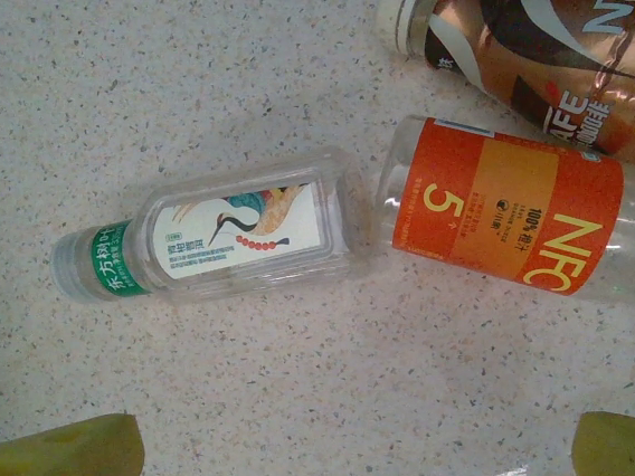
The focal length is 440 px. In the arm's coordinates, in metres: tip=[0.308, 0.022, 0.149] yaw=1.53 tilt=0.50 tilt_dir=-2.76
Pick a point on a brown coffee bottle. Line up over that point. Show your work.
Brown coffee bottle: at (560, 56)
Where the gripper would land: (413, 337)
Error right in the image ≈ 0.060 m
Error up in the image ≈ 0.114 m
Image right, in the arm's axes = (cos(yaw), sin(yaw)) = (cos(1.53), sin(1.53)) = (0.041, 0.999)
Image up, in the arm's axes = (-sin(yaw), cos(yaw)) = (-0.999, 0.041)
Move = error right * image right + error up * image up = 0.060 * (0.041, 0.999) + 0.114 * (-0.999, 0.041) = (-0.111, 0.065) m
Target = tip + move = (0.308, 0.022) + (-0.111, 0.065) = (0.197, 0.087) m
Distance to move = sqrt((-0.111)^2 + 0.065^2) = 0.129 m
Lined up already (within 0.02 m)? 0.129 >= 0.02, so no
